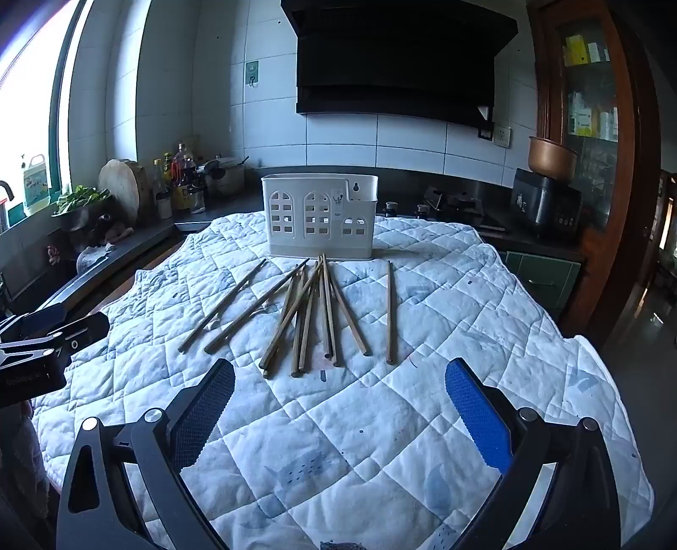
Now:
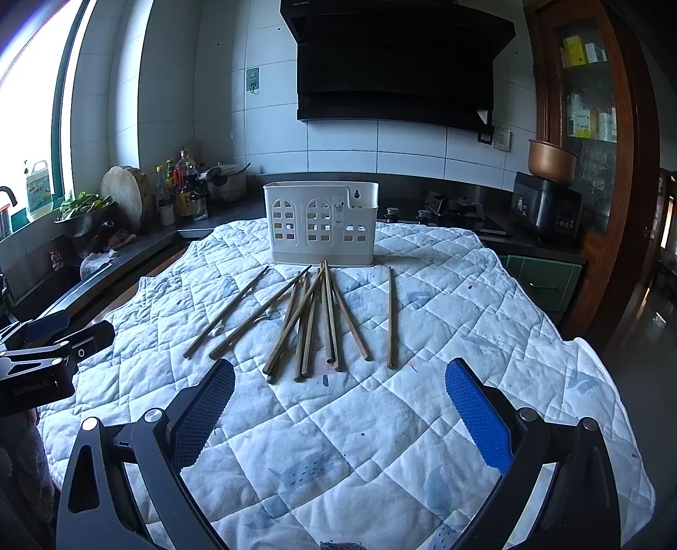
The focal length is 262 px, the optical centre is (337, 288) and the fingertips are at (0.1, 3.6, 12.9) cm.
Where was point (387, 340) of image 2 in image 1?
[386, 334]
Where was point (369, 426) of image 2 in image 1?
[367, 423]
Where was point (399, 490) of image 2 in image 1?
[398, 489]
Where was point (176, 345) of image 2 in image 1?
[171, 338]
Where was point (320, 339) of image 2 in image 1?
[318, 333]
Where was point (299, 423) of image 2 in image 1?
[296, 419]
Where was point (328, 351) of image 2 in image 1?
[326, 346]
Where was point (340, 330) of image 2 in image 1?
[338, 324]
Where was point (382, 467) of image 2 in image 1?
[381, 466]
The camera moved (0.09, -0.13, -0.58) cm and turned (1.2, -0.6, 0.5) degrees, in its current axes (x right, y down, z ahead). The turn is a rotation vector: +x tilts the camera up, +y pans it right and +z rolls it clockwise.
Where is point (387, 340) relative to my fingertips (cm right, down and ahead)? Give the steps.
In image 1: (386, 334)
Lens distortion: small
Corrected for the turn = (386, 334) rotated by (-1.2, 0.6, -0.5) degrees = (389, 339)
Disparity in x = 389 - 387 = 2 px, too small to triangulate
Depth ≈ 29.1 cm
Right of the camera ≈ 5.7 cm
Down from the camera ≈ 5.9 cm
Offset = (right, down, depth) - fingertips = (5.7, 5.9, 29.1) - (0.1, 3.6, 12.9) = (5.6, 2.3, 16.2) cm
Between the fingers? no
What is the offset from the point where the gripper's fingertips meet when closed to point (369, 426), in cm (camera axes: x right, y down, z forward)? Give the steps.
In image 1: (367, 423)
Lens distortion: too large to triangulate
Depth ≈ 19.4 cm
Right of the camera ≈ 2.6 cm
Down from the camera ≈ 11.4 cm
Offset = (right, down, depth) - fingertips = (2.6, 11.4, 19.4) - (0.1, 3.6, 12.9) = (2.5, 7.8, 6.5) cm
Between the fingers? no
